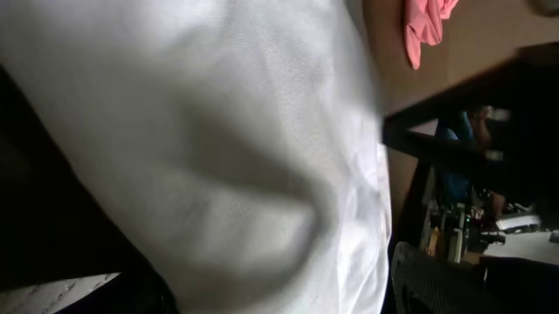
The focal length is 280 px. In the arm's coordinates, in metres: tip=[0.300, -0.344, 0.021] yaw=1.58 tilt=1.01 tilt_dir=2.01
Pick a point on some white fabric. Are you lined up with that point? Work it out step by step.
White fabric: at (204, 103)
Where the gripper would land if lowered vertically: (230, 242)
Error right in the picture ≈ -0.008 m
Error up in the picture ≈ 0.052 m
Picture right, in the arm's axes = (cos(yaw), sin(yaw)) = (cos(1.58), sin(1.58)) = (-0.009, 1.000)
Picture up, in the arm's axes = (-sin(yaw), cos(yaw)) = (-1.000, -0.009)
Move = error right × picture right + error up × picture up = -0.008 × (-0.009, 1.000) + 0.052 × (-1.000, -0.009) = (-0.052, -0.008) m
Goal = tip + move = (0.300, -0.344) + (-0.052, -0.008) = (0.248, -0.352) m
Distance to move = √((-0.052)² + (-0.008)²) = 0.053 m
Lined up (within 0.02 m)? 0.053 ≥ 0.02, so no
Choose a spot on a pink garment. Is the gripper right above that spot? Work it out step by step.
Pink garment: at (428, 12)
Where the gripper would land if lowered vertically: (230, 242)
Error right in the picture ≈ 0.299 m
Error up in the picture ≈ 0.181 m
Picture right, in the arm's axes = (cos(yaw), sin(yaw)) = (cos(1.58), sin(1.58)) = (-0.009, 1.000)
Picture up, in the arm's axes = (-sin(yaw), cos(yaw)) = (-1.000, -0.009)
Move = error right × picture right + error up × picture up = 0.299 × (-0.009, 1.000) + 0.181 × (-1.000, -0.009) = (-0.184, 0.297) m
Goal = tip + move = (0.300, -0.344) + (-0.184, 0.297) = (0.116, -0.047) m
Distance to move = √((-0.184)² + 0.297²) = 0.349 m
Lined up (within 0.02 m)? 0.349 ≥ 0.02, so no
